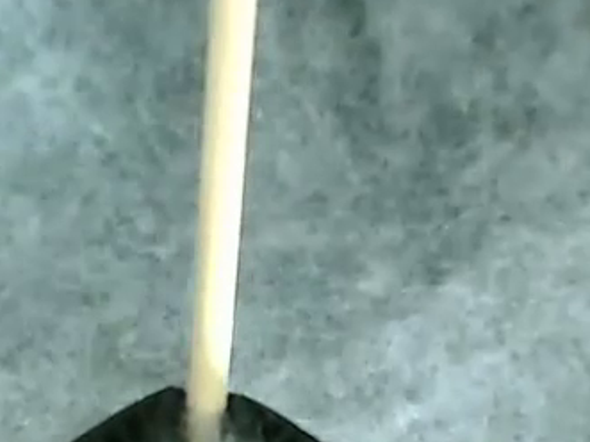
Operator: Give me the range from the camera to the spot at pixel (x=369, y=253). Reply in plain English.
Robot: 12.6 centimetres from the camera.
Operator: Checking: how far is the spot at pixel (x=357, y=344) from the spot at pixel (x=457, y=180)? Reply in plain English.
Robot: 3.1 centimetres or so.
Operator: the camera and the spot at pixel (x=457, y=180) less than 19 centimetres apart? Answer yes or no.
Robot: yes
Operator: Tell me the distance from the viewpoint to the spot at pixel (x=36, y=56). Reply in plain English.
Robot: The spot at pixel (x=36, y=56) sits about 11.2 centimetres away.
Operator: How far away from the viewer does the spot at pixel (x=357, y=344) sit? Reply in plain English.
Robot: Maybe 13.0 centimetres.
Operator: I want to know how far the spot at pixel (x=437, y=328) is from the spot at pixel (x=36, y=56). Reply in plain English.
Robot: Straight line: 7.4 centimetres.
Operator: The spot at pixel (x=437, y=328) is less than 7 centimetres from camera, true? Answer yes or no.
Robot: no
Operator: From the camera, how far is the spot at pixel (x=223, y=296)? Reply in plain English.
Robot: 12.0 centimetres or so.
